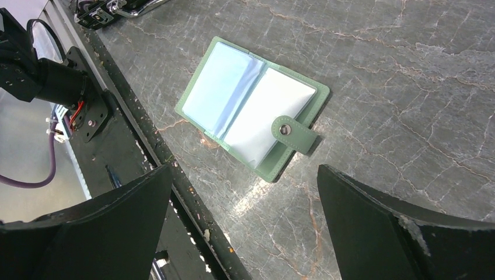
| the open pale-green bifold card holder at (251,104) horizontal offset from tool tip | right: 0.6 cm |
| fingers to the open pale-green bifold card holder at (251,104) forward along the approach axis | 11.0 cm |
